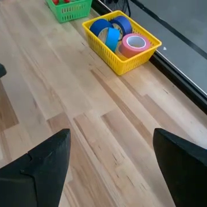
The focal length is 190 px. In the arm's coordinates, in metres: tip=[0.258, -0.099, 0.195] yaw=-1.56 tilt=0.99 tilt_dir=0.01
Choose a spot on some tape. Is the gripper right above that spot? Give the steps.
Tape: at (134, 44)
Going straight down, the gripper lands at: (104, 198)
Error right in the picture ≈ 0.071 m
Error up in the picture ≈ 0.301 m
Picture right, in the arm's axes = (cos(yaw), sin(yaw)) = (cos(-1.56), sin(-1.56)) = (0.011, -1.000)
Picture up, in the arm's axes = (-sin(yaw), cos(yaw)) = (1.000, 0.011)
Move = error right · picture right + error up · picture up = 0.071 · (0.011, -1.000) + 0.301 · (1.000, 0.011) = (0.302, -0.068) m
Goal = tip + move = (0.258, -0.099) + (0.302, -0.068) = (0.560, -0.167) m
Distance to move = √(0.302² + (-0.068)²) = 0.310 m
Lined up (within 0.02 m)? 0.310 ≥ 0.02, so no
